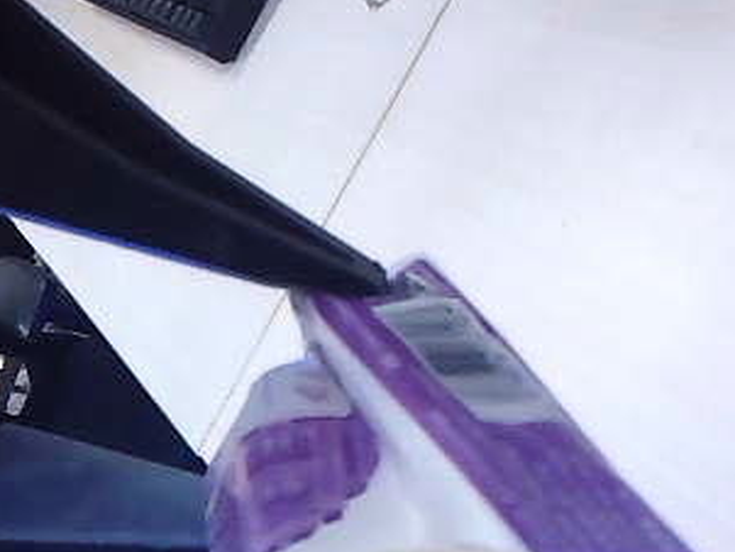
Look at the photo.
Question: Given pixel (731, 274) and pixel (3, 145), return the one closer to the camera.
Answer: pixel (3, 145)

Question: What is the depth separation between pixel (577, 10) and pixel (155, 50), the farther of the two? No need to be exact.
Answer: 0.38 metres

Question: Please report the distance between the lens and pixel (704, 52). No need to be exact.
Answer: 0.42 metres

